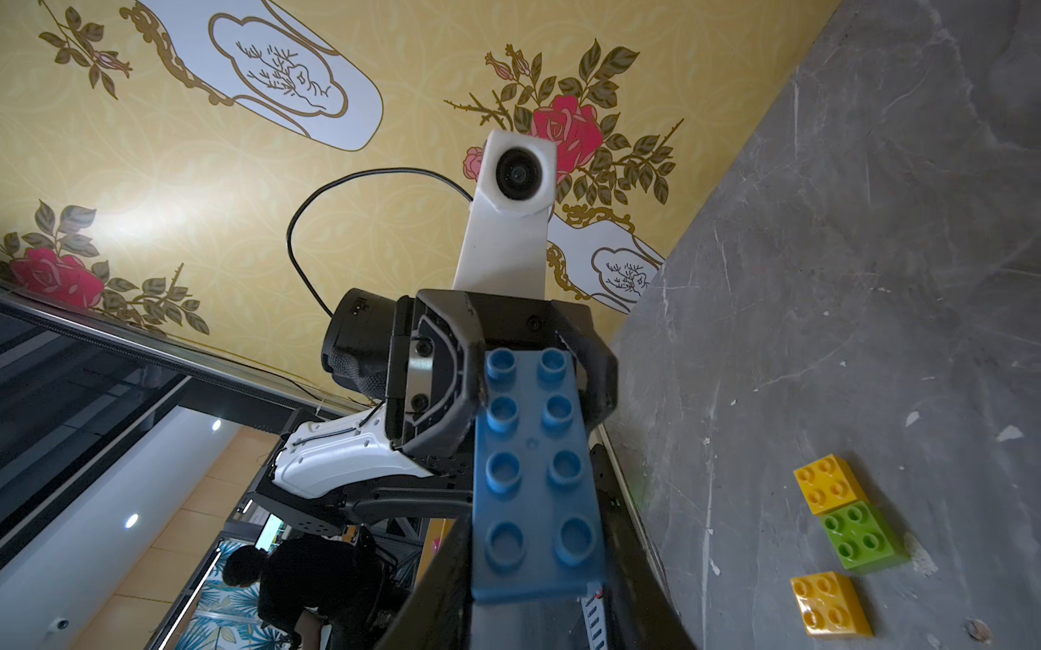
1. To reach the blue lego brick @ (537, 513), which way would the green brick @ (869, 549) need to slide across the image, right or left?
Left
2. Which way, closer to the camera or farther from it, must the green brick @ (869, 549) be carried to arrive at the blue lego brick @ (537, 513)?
Closer
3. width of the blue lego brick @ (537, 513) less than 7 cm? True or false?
True
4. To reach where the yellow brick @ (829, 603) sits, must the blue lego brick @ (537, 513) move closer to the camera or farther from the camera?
Farther
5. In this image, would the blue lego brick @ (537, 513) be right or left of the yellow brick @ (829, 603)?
Left
